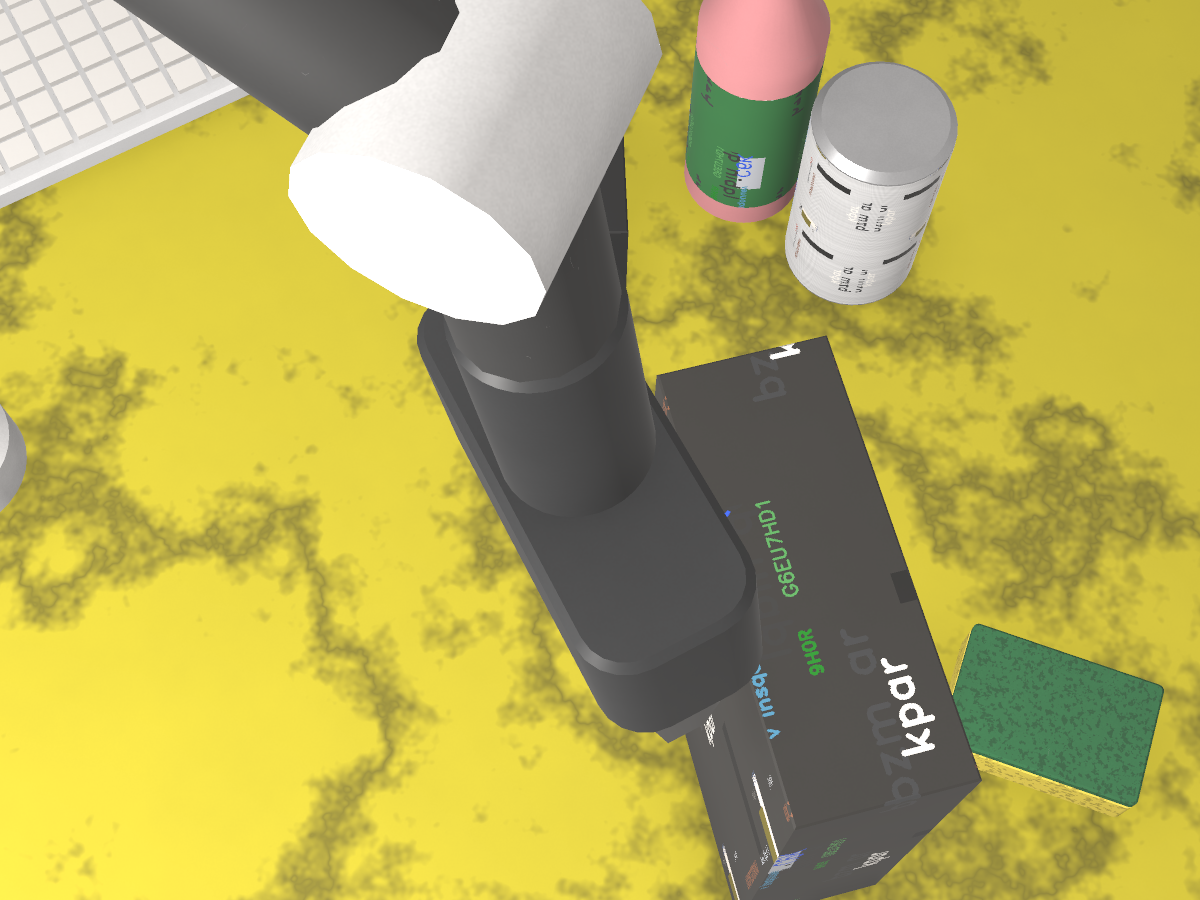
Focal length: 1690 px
- point-to-point distance the box near 835,640–pixel 720,146: 13 inches
- line length the can near 868,180 to the sponge near 1055,719: 10 inches
- depth of pixel 127,506: 32 inches
- direct distance pixel 955,130–pixel 911,554: 8 inches
